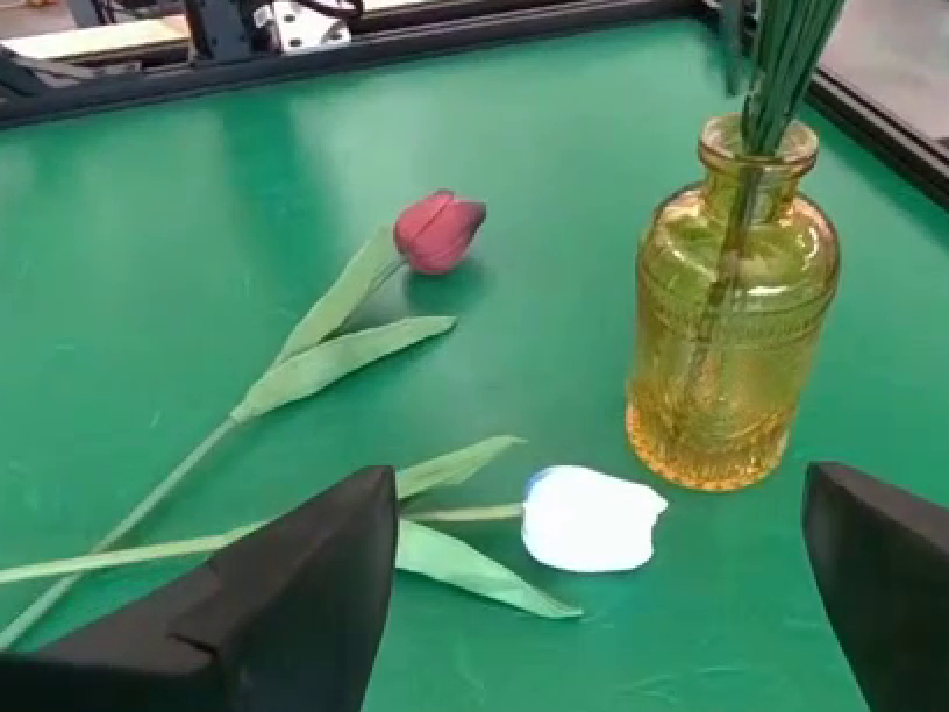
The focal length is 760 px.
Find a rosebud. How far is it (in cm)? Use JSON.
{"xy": [436, 229], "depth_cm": 36.1}
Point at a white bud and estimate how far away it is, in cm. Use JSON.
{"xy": [589, 522], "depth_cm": 25.2}
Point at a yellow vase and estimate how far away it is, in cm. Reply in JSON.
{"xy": [731, 312], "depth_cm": 22.7}
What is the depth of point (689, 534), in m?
0.269
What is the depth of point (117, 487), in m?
0.295
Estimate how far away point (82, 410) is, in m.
0.325
